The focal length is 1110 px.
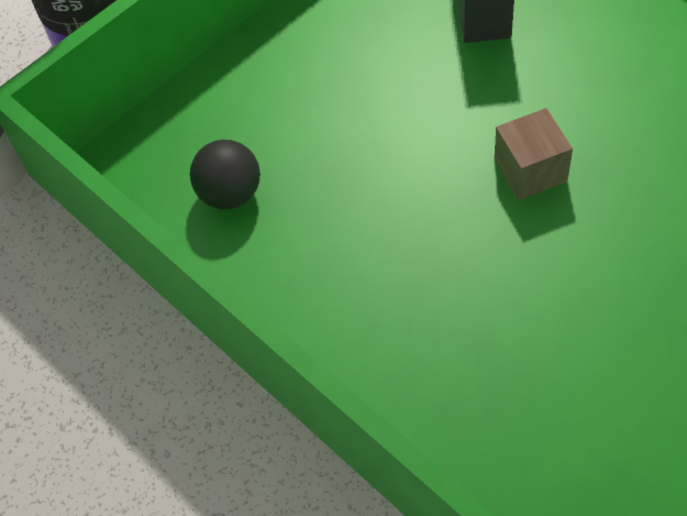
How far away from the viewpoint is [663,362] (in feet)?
1.885

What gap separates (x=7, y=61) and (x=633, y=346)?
43.4 centimetres

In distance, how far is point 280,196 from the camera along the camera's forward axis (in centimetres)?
64.8

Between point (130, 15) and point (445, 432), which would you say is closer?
point (445, 432)

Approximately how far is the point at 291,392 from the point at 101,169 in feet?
0.683

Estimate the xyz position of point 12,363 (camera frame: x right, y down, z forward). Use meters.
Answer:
(-0.180, 0.058, 0.609)

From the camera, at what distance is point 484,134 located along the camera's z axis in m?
0.659

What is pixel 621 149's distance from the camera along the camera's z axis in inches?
25.43

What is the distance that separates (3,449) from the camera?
58.3 cm

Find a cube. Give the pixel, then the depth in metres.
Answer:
[532, 153], 0.611 metres

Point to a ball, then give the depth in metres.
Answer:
(224, 174), 0.615 metres

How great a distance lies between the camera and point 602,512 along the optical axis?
1.761 feet

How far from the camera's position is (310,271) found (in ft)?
2.035

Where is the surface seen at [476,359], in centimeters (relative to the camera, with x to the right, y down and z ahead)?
(7.0, 5.3, 58.4)

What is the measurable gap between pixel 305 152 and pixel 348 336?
0.127m

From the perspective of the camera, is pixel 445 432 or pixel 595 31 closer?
pixel 445 432

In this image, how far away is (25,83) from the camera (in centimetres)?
61.3

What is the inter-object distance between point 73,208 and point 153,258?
9.5 cm
